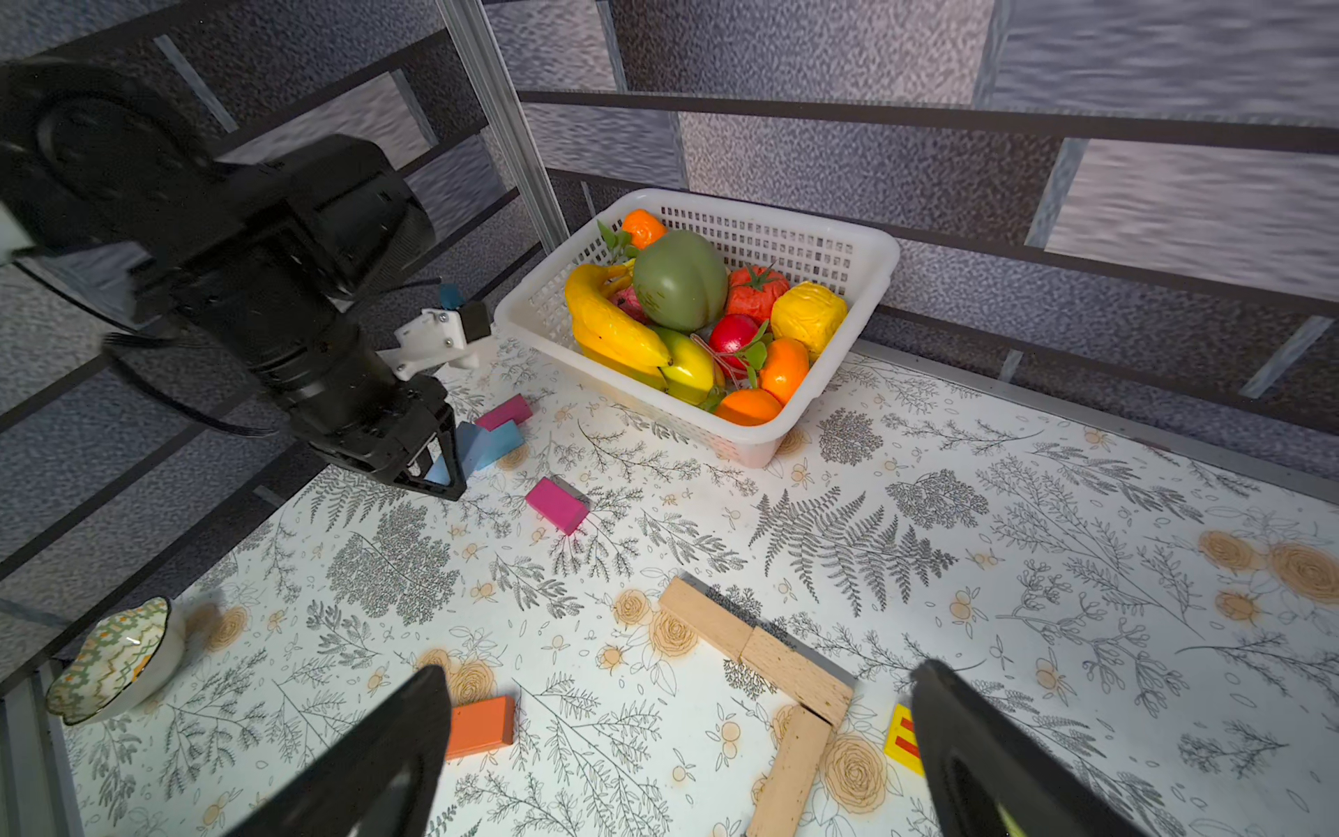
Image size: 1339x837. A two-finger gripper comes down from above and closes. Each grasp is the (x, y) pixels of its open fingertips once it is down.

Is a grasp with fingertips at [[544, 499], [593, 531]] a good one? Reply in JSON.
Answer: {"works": false, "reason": "finger_hits_object"}

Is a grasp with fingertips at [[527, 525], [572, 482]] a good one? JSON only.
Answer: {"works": true}

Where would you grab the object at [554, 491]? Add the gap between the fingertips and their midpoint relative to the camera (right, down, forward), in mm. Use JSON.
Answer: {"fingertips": [[540, 529], [575, 488]], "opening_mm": 50, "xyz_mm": [-116, 80, 463]}

